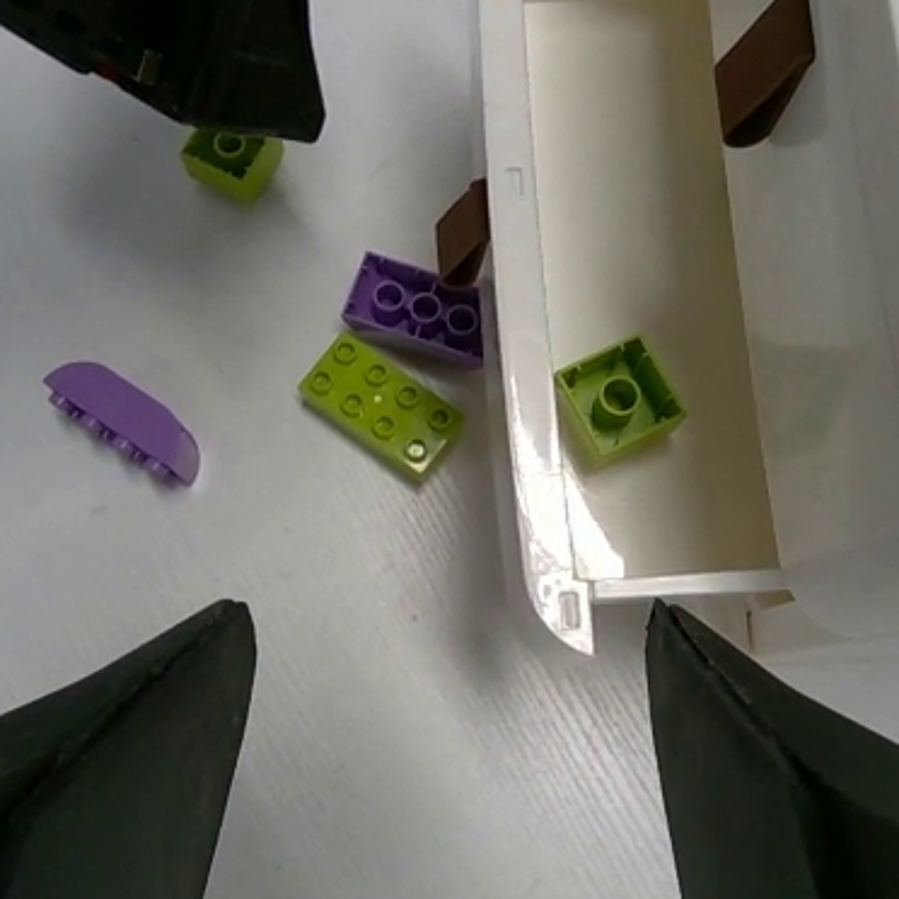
1. The purple brick at (399,308) — how far ahead of the fingertips along the approach axis?
about 23.9 cm
2. Sideways distance, fingertips to the purple brick at (399,308)?
left by 3.3 cm
